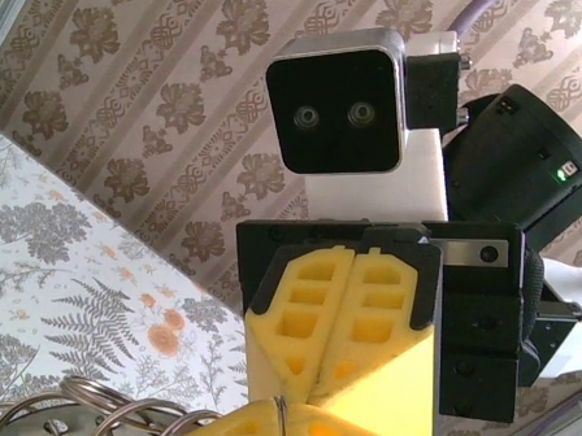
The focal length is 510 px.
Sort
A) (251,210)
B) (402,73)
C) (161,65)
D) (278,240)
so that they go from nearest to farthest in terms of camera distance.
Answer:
(402,73) < (278,240) < (161,65) < (251,210)

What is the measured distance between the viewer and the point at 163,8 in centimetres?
63.5

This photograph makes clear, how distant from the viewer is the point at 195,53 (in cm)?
65.2

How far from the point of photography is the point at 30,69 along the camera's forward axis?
0.676m

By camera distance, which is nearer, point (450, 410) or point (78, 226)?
point (450, 410)

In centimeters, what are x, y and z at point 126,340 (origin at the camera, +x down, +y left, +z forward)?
(13.0, 17.4, 52.4)

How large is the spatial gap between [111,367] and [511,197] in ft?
1.321

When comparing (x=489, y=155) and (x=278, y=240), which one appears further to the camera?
(x=489, y=155)

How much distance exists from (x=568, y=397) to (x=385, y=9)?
2.156ft

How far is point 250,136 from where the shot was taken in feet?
2.254

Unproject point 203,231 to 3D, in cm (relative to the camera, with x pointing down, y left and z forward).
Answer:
(2.0, 13.0, 74.6)

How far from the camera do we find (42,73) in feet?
2.217

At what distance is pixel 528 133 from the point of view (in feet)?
0.788

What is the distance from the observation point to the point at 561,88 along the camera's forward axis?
637 millimetres

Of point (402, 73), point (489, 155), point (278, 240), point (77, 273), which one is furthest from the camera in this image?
point (77, 273)

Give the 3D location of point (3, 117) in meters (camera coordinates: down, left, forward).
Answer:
(-0.142, 0.407, 0.704)

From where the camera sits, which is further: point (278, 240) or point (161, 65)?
point (161, 65)

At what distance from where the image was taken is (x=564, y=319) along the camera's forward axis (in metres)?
0.281

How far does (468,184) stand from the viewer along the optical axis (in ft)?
0.786

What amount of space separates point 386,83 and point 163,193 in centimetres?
61.1

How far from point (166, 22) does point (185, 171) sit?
0.638ft

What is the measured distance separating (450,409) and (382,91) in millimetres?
110

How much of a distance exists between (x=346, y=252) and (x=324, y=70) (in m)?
0.056
